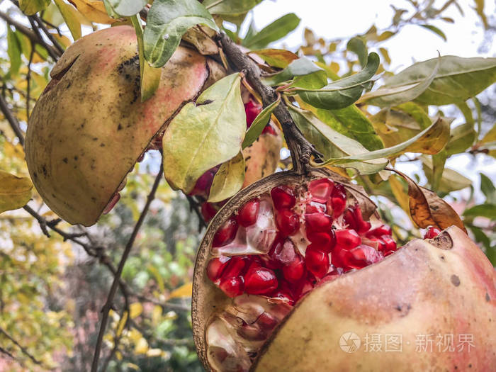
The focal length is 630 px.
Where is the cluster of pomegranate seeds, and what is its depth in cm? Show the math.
Location: (296, 242)
Edge pixels: (208, 265), (388, 227)
Apparent size = sqrt((388 - 208)**2 + (265 - 227)**2) = 184 px
Real size ~ 6.9 cm
Depth = focal length * real size / apparent size = 630 * 6.9 / 184 = 23.6 cm
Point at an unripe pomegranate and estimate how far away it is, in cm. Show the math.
Location: (103, 120)
Edge pixels: (42, 196), (178, 47)
Apparent size = sqrt((178 - 42)**2 + (196 - 47)**2) = 202 px
Real size ~ 7.4 cm
Depth = focal length * real size / apparent size = 630 * 7.4 / 202 = 23.1 cm
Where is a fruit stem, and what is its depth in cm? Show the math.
Location: (269, 98)
Edge pixels: (222, 32), (309, 168)
Apparent size = sqrt((309 - 222)**2 + (168 - 32)**2) = 161 px
Real size ~ 6.0 cm
Depth = focal length * real size / apparent size = 630 * 6.0 / 161 = 23.5 cm
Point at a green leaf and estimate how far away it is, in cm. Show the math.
Location: (404, 146)
Edge pixels: (322, 164), (448, 129)
Apparent size = sqrt((448 - 322)**2 + (164 - 129)**2) = 131 px
Real size ~ 4.6 cm
Depth = focal length * real size / apparent size = 630 * 4.6 / 131 = 22.1 cm
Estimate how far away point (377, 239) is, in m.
0.25
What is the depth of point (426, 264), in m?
0.20
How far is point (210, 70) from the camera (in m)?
0.25
